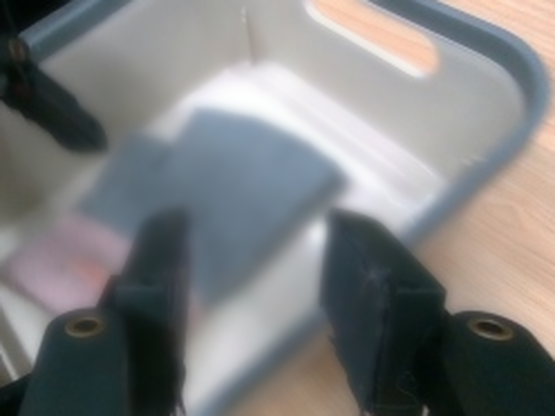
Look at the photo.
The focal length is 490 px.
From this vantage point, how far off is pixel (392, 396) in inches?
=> 3.1
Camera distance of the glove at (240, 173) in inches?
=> 10.1
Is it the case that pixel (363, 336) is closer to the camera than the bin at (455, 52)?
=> Yes
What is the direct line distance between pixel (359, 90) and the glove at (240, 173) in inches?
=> 3.1
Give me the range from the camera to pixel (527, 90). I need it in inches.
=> 7.5
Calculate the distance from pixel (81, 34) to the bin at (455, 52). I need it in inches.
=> 6.9
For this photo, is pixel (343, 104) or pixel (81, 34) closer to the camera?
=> pixel (81, 34)
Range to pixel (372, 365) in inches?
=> 3.1
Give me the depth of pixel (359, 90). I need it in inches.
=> 10.8
